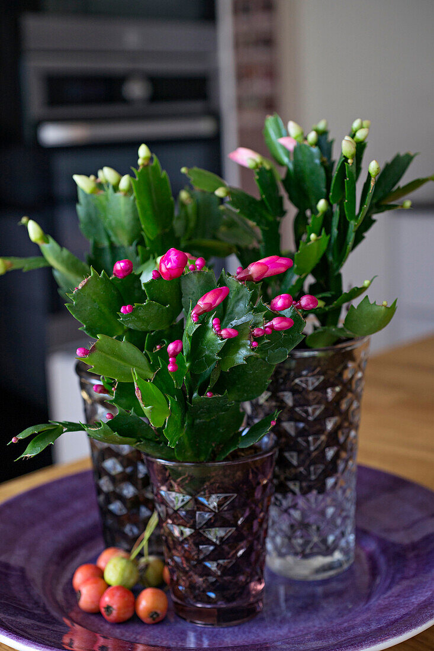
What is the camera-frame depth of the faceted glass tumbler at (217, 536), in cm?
51.7
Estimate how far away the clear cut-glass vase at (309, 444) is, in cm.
59.0
